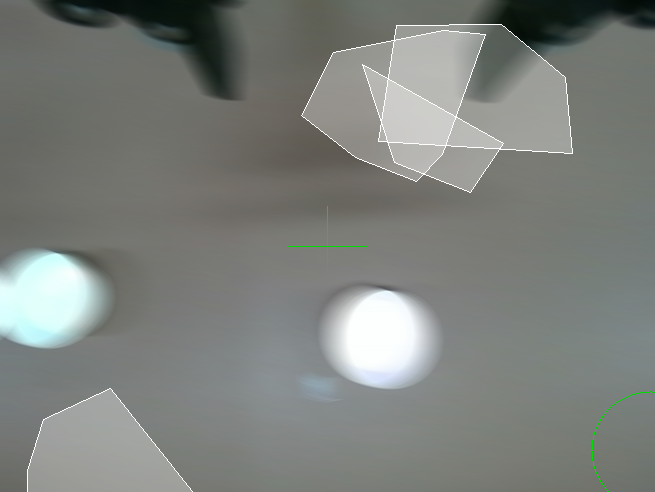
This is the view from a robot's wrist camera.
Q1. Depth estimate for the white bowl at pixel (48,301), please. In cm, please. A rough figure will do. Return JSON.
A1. {"value_cm": 53}

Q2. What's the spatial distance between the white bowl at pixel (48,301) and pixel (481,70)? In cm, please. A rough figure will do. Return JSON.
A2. {"value_cm": 59}

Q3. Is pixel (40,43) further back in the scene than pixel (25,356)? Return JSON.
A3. {"value": true}

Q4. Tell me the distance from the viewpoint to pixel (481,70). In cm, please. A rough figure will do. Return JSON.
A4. {"value_cm": 14}

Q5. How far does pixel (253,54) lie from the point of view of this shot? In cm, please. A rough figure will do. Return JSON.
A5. {"value_cm": 60}

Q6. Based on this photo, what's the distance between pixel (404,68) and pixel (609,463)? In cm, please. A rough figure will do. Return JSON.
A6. {"value_cm": 60}

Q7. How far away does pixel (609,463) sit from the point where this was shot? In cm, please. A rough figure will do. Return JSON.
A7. {"value_cm": 50}

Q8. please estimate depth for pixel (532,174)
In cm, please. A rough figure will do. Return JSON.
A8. {"value_cm": 57}

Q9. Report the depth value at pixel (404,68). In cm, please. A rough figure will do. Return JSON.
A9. {"value_cm": 60}

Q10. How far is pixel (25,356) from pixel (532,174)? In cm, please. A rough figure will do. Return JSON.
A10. {"value_cm": 74}

